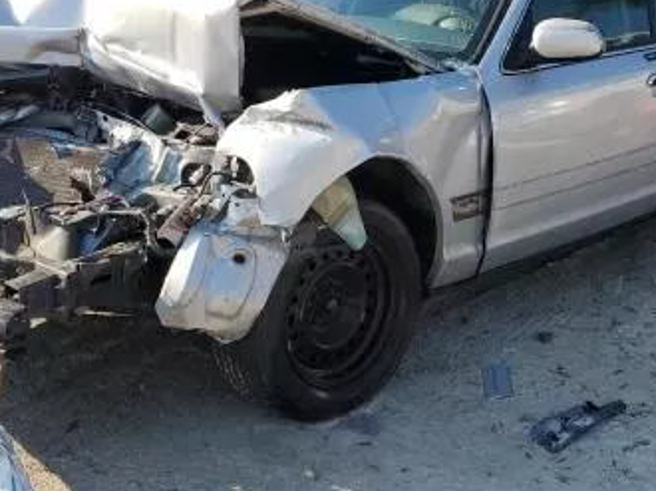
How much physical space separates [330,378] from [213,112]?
100 cm

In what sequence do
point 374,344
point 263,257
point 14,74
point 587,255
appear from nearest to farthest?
point 263,257
point 374,344
point 14,74
point 587,255

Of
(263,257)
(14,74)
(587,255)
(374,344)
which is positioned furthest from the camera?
(587,255)

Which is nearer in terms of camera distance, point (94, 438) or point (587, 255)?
point (94, 438)

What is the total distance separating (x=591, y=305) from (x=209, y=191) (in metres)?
2.23

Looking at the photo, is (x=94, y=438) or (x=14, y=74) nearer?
(x=94, y=438)

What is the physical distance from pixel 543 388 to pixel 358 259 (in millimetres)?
947

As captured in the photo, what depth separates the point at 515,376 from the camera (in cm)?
399

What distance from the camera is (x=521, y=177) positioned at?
3.93 meters

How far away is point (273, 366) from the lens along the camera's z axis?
3.35m

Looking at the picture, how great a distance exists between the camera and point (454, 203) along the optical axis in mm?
3714

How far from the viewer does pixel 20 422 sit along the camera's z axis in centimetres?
361

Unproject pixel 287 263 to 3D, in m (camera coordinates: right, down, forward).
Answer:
(-0.13, 0.05, 3.24)

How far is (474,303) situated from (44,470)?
2084 mm

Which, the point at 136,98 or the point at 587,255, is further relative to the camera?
the point at 587,255

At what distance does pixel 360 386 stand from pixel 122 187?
1084mm

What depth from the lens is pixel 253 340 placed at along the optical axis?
3.26 meters

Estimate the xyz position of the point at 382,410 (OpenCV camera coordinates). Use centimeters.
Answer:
(19, 58, 371)

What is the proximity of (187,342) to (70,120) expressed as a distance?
0.99m

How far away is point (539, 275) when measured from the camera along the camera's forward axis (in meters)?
4.96

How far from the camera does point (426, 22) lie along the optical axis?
407 cm

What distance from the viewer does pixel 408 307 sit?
3.70 metres

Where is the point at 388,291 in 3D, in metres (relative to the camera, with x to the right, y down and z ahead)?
(0.21, 0.16, 3.65)
